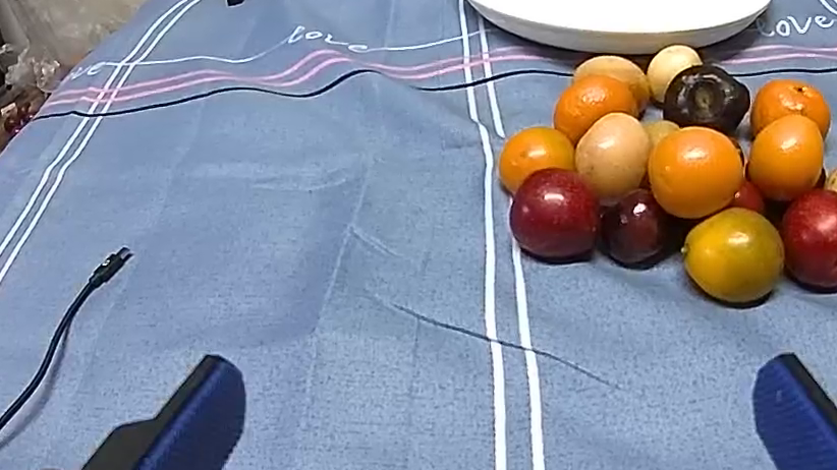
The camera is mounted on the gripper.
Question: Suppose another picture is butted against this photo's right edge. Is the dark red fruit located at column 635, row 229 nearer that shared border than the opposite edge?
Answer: Yes.

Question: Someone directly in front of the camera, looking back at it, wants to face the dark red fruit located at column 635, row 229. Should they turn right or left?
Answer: Left.

